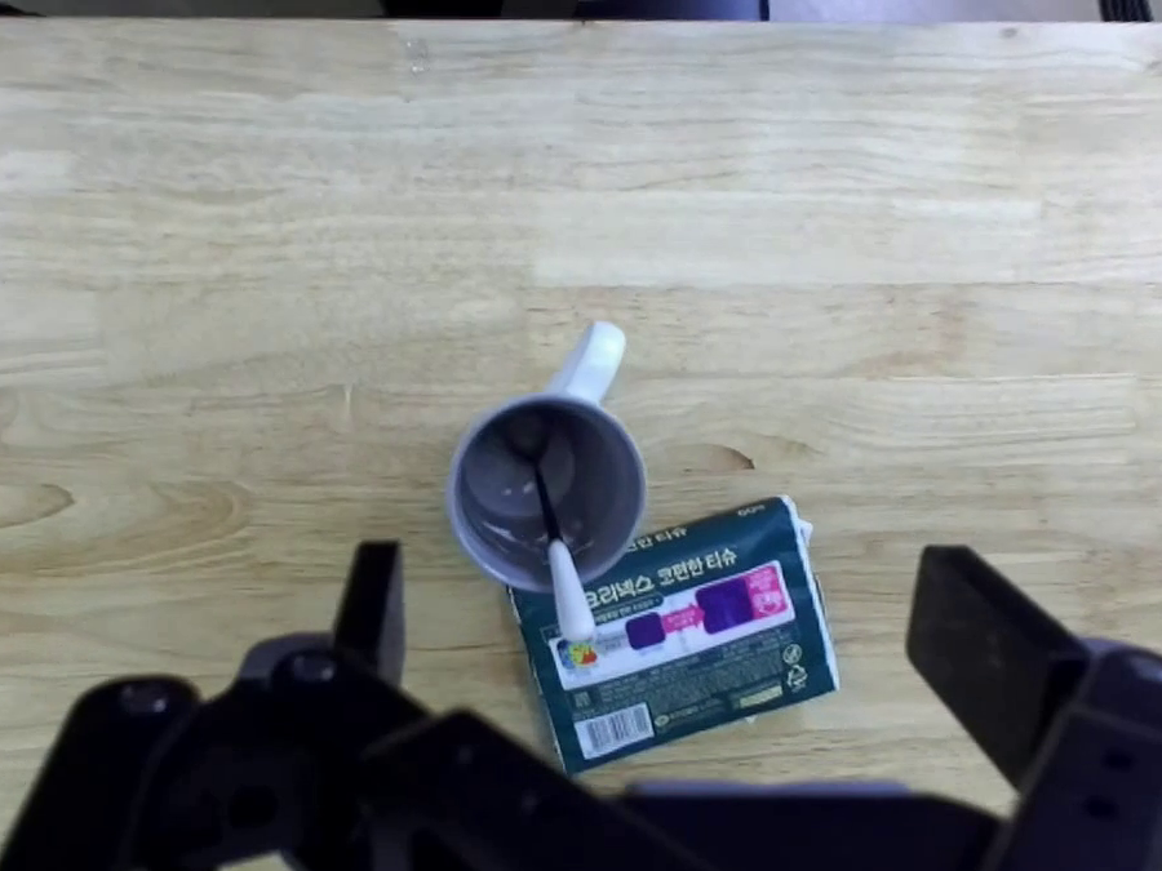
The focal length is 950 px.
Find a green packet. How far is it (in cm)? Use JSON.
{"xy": [686, 645], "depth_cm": 50.3}
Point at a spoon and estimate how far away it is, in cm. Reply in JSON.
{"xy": [567, 582], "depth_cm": 38.2}
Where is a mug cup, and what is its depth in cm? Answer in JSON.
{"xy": [619, 497], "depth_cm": 42.0}
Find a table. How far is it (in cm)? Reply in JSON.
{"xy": [172, 323], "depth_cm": 50.0}
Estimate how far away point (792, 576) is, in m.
0.505
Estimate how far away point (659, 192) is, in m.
0.508
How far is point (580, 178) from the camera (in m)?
0.505
